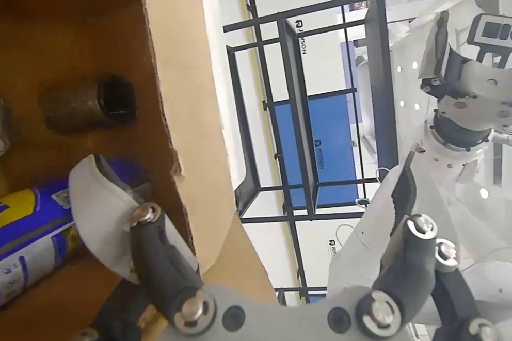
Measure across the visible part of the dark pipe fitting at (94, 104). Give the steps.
True size ≈ 7.6 cm
Opposite edges: (44, 116), (136, 94)
Size in the image = √((136 − 44)² + (116 − 94)²) = 95 px
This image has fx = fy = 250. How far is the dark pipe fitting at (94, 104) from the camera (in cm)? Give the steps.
Distance = focal length × true size ÷ size in the image = 250 × 7.6 ÷ 95 = 20.0 cm
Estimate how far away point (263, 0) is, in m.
2.741
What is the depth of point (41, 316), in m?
0.146
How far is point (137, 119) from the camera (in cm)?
22.7
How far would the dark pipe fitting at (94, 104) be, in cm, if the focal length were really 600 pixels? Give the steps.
Distance = focal length × true size ÷ size in the image = 600 × 7.6 ÷ 95 = 48.0 cm
